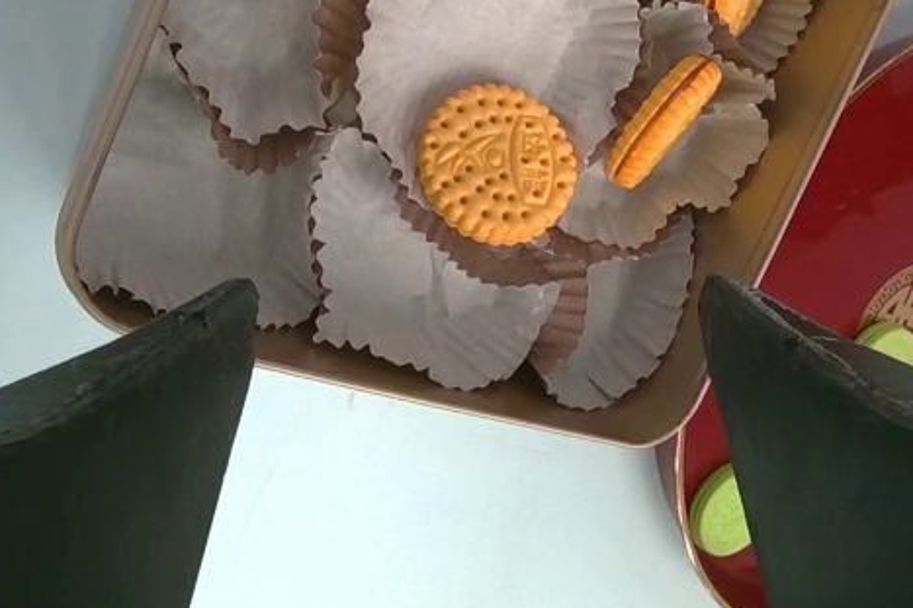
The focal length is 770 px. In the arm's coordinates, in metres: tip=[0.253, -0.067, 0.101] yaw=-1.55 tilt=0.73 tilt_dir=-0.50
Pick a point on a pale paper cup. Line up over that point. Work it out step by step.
Pale paper cup: at (397, 300)
Spot straight below the gripper: (371, 205)
Error right in the image ≈ 0.005 m
Error up in the image ≈ -0.029 m
Image right, in the arm's axes = (cos(yaw), sin(yaw)) = (cos(-1.55), sin(-1.55)) = (0.021, -1.000)
Image up, in the arm's axes = (-sin(yaw), cos(yaw)) = (1.000, 0.021)
Move = error right × image right + error up × image up = 0.005 × (0.021, -1.000) + (-0.029) × (1.000, 0.021) = (-0.029, -0.006) m
New position = tip + move = (0.253, -0.067) + (-0.029, -0.006) = (0.224, -0.073) m
Distance to move = √((-0.029)² + (-0.006)²) = 0.030 m
Lined up before the move (within 0.02 m)? 0.030 ≥ 0.02, so no
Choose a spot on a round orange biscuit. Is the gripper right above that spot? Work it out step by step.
Round orange biscuit: at (499, 167)
Spot straight below the gripper: (371, 205)
Error right in the image ≈ 0.037 m
Error up in the image ≈ 0.008 m
Image right, in the arm's axes = (cos(yaw), sin(yaw)) = (cos(-1.55), sin(-1.55)) = (0.021, -1.000)
Image up, in the arm's axes = (-sin(yaw), cos(yaw)) = (1.000, 0.021)
Move = error right × image right + error up × image up = 0.037 × (0.021, -1.000) + 0.008 × (1.000, 0.021) = (0.009, -0.037) m
New position = tip + move = (0.253, -0.067) + (0.009, -0.037) = (0.262, -0.104) m
Distance to move = √(0.009² + (-0.037)²) = 0.038 m
Lined up (within 0.02 m)? 0.038 ≥ 0.02, so no
